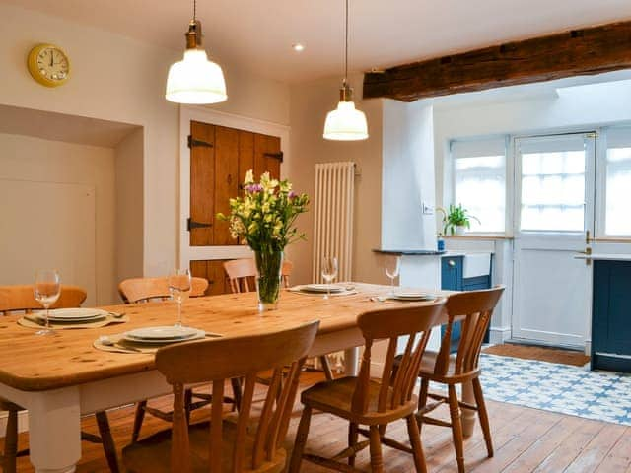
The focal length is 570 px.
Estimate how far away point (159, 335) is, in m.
1.62
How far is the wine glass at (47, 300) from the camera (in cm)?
176.7
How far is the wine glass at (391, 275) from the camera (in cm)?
285.4
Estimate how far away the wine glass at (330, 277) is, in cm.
271.3
